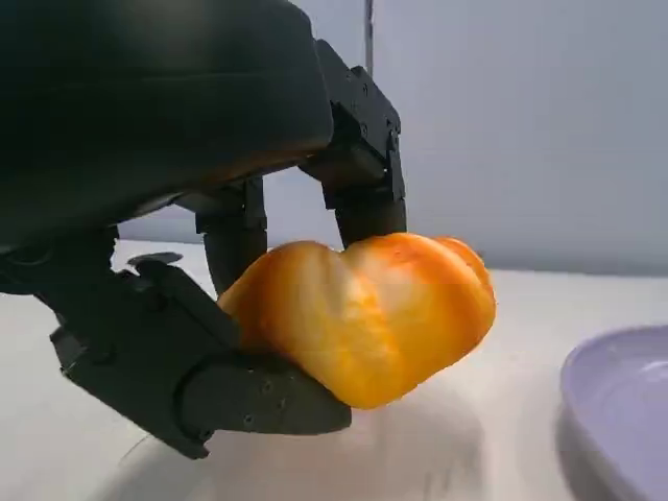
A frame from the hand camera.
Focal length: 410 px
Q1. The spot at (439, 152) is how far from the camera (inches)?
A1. about 15.0 inches

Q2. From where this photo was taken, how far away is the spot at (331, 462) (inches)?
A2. about 6.7 inches

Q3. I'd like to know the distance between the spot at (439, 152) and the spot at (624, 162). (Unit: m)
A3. about 0.154 meters

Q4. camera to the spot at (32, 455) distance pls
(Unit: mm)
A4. about 176 millimeters

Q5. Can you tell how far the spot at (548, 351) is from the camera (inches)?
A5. about 10.1 inches

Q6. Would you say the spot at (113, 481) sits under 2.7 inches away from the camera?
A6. no

